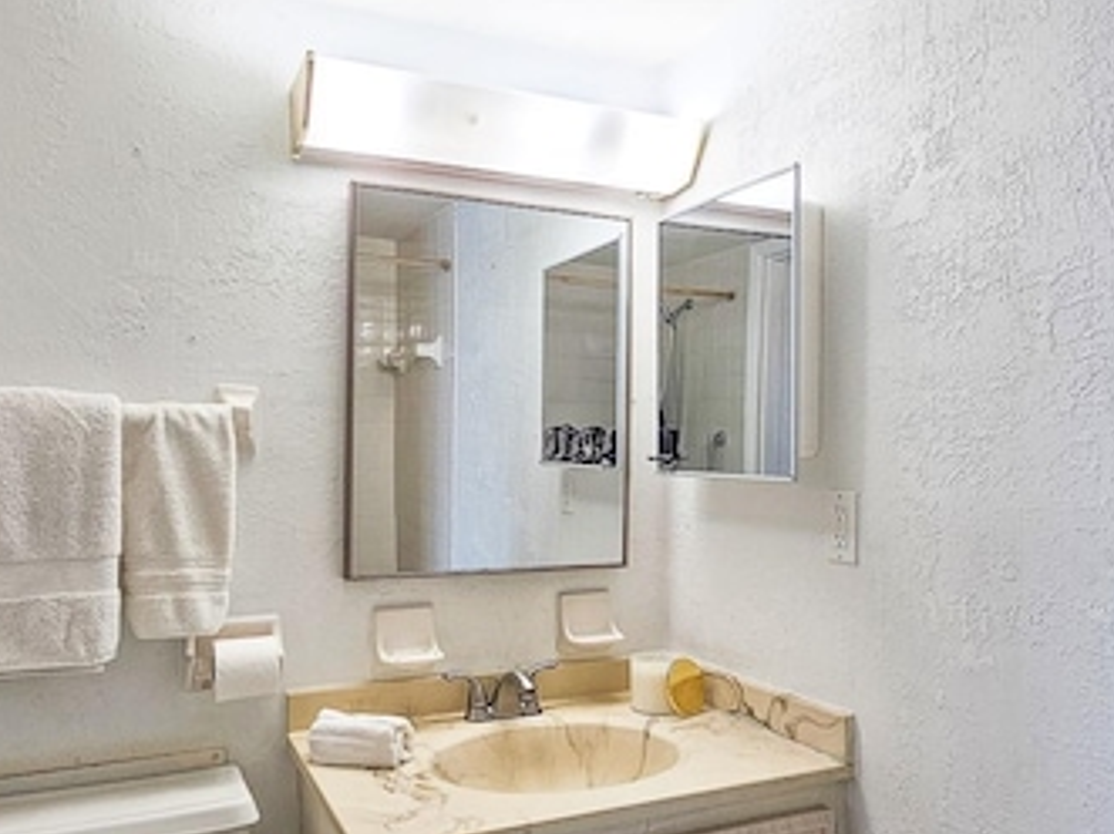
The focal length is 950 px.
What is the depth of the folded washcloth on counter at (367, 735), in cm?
156.2
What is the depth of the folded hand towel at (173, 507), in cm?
154.2
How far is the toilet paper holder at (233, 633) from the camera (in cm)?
161.4
